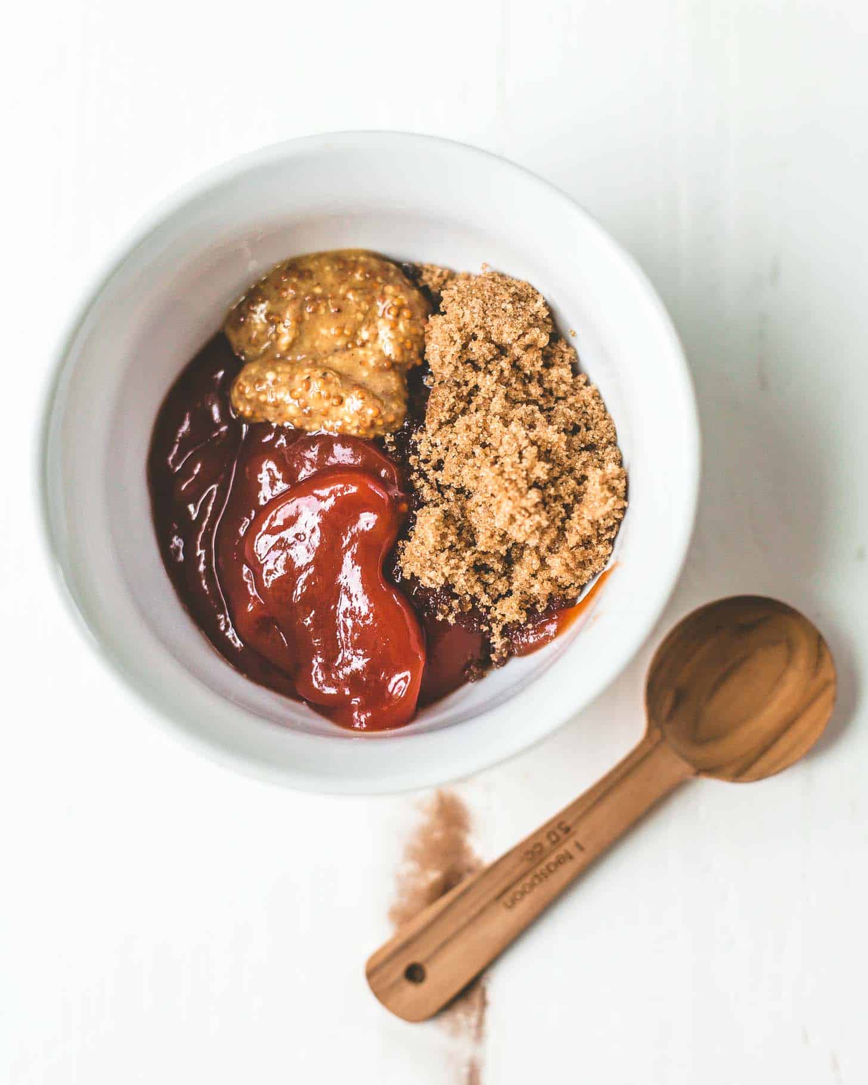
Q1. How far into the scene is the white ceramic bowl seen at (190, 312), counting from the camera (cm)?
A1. 24.4 cm

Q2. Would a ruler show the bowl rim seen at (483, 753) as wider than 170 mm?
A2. nope

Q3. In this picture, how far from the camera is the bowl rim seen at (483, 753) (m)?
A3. 0.224 m

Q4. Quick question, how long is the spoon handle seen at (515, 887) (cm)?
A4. 7.6 cm

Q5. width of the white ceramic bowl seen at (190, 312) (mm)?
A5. 111 mm

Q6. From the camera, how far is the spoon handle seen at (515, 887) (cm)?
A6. 27.0 cm

